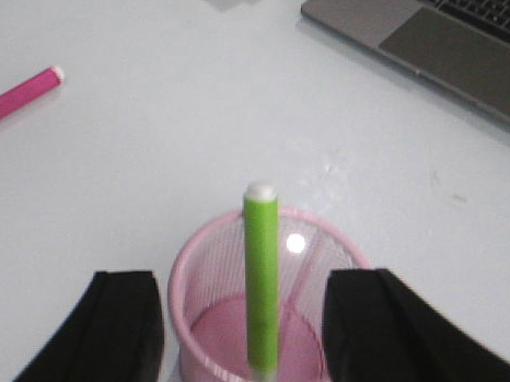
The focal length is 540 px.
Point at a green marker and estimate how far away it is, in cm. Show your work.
Position in the image: (261, 206)
Edges: (246, 283), (277, 283)
Apparent span = 277 - 246 = 31 px
Physical span ~ 1.4 cm
Distance from the camera = focal length * physical span / apparent span = 540 * 1.4 / 31 = 24.4 cm
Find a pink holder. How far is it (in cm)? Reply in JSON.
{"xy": [207, 277], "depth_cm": 27.1}
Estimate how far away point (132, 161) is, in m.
0.386
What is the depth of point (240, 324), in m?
0.309
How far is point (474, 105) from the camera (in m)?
0.436
